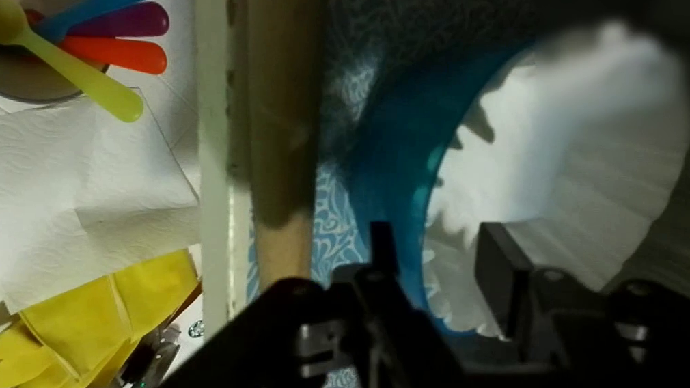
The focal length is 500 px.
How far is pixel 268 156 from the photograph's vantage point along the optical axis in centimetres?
15.2

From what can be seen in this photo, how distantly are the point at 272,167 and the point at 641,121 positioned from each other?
5.57 inches

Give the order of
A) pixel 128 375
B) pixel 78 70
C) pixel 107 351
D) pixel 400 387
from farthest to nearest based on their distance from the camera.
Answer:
pixel 128 375 > pixel 107 351 > pixel 78 70 > pixel 400 387

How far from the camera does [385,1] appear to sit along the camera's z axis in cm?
17.5

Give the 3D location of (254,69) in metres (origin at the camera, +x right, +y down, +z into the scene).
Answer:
(-0.026, -0.035, 0.142)

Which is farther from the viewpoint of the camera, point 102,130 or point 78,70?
point 102,130

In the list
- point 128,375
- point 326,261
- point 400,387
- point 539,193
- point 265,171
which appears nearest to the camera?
point 400,387

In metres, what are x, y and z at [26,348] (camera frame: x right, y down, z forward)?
(-0.293, 0.143, 0.460)

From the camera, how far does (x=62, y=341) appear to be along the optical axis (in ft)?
1.568

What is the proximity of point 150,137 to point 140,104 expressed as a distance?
6.34 inches

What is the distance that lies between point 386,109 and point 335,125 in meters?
0.020

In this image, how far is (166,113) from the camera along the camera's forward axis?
514mm

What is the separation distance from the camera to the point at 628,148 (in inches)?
7.98

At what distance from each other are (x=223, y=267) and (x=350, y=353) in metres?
0.068

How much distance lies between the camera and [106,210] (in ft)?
1.626

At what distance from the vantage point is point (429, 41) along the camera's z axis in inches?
7.75

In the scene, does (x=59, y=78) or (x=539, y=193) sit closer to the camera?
(x=539, y=193)

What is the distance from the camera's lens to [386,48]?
18.3cm

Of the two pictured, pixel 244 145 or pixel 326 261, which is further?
pixel 326 261

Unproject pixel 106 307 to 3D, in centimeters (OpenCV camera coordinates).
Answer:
(-24.1, 11.5, 50.6)

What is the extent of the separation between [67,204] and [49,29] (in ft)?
0.557

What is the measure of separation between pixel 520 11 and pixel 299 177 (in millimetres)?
138

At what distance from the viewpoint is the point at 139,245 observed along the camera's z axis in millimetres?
503
